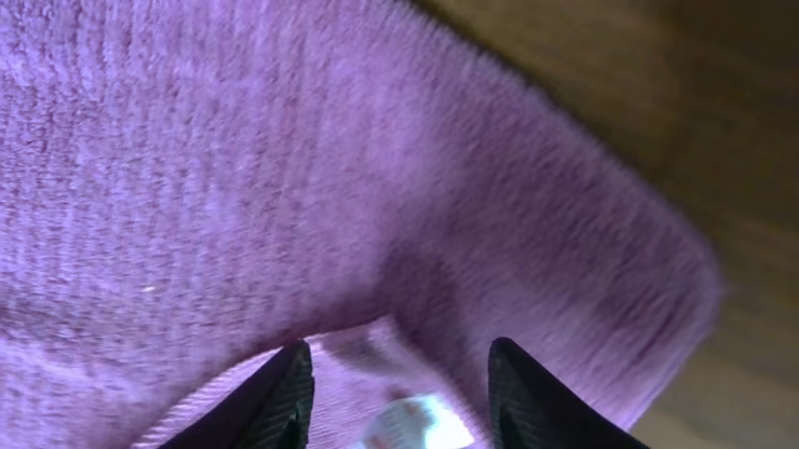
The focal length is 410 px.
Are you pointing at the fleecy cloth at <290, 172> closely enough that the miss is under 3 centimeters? No
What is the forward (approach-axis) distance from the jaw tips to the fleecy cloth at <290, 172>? Approximately 0.048 meters
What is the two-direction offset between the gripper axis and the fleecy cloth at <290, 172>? 0.033 meters left, then 0.033 meters up
